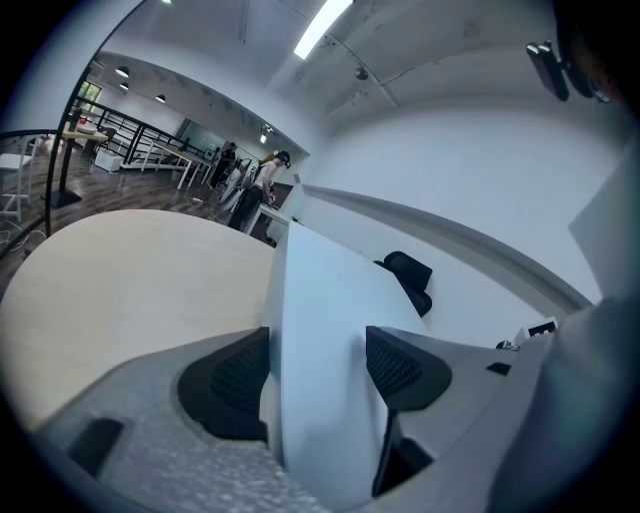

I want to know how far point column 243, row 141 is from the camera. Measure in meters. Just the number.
3.75
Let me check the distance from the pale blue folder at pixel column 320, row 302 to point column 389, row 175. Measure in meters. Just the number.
1.54
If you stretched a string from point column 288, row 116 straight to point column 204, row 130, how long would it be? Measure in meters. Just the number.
3.06
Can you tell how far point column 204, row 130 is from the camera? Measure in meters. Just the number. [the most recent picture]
3.15
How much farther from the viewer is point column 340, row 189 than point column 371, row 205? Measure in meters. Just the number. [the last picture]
0.30
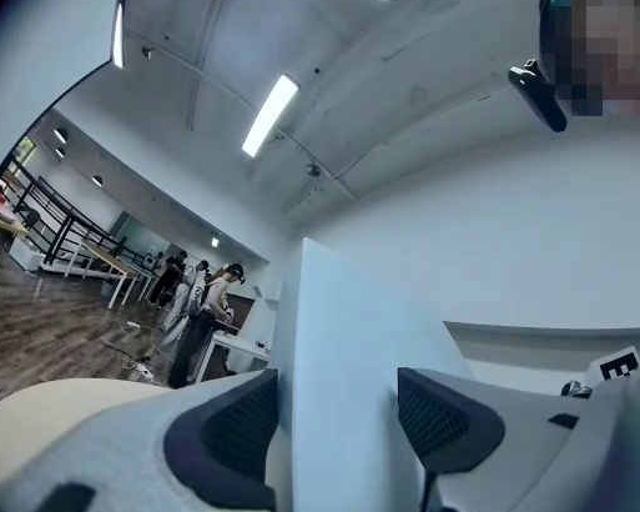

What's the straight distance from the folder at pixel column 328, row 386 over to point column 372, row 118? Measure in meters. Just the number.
2.40
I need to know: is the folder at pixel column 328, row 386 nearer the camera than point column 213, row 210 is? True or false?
True.
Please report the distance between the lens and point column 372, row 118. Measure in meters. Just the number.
1.80
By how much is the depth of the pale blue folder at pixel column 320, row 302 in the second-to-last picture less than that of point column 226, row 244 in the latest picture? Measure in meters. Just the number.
4.89
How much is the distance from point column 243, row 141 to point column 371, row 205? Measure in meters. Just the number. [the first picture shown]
4.65
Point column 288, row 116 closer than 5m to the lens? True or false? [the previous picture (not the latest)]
True.
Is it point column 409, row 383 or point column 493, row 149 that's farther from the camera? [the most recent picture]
point column 493, row 149
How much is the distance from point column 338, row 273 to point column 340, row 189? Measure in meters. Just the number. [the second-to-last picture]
1.89
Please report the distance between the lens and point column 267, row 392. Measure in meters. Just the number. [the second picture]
0.07
